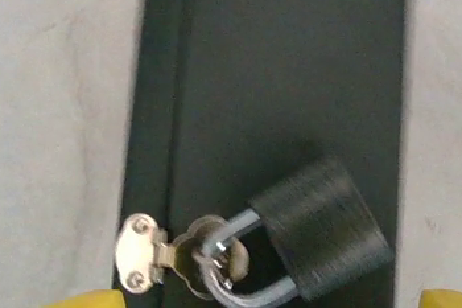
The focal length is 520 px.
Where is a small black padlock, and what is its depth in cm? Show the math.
Pixel: (322, 226)
Endpoints: (209, 290), (364, 205)
Apparent size = sqrt((364 - 209)^2 + (290 - 205)^2) = 177 px
True size ≈ 5.0 cm
Distance from the camera = focal length * true size / apparent size = 520 * 5.0 / 177 = 14.7 cm
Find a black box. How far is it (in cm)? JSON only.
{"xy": [276, 41], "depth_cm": 16.3}
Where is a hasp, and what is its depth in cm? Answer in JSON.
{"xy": [139, 254], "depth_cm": 15.2}
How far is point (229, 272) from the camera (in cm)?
15.0
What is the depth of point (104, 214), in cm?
33.4
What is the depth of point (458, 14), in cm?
33.8
